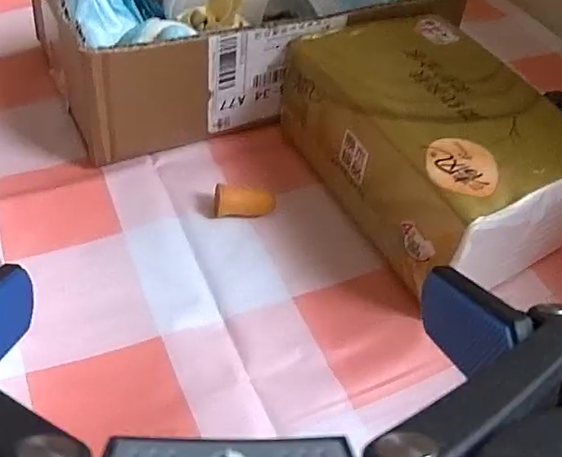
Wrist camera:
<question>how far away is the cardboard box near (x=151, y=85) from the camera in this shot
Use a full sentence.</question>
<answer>The cardboard box near (x=151, y=85) lies at roughly 26.6 cm from the camera.</answer>
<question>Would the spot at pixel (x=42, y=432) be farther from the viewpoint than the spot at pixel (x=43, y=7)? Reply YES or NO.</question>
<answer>NO</answer>
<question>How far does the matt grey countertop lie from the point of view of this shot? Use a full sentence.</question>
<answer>I can't find the matt grey countertop in this picture.</answer>
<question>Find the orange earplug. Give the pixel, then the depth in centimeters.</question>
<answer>(x=242, y=201), 27.4 cm</answer>
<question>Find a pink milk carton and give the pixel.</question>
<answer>I can't tell, because I don't see any pink milk carton.</answer>
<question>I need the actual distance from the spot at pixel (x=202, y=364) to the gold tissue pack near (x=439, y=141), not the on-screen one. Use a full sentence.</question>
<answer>Between the spot at pixel (x=202, y=364) and the gold tissue pack near (x=439, y=141), the distance is 12.6 cm.</answer>
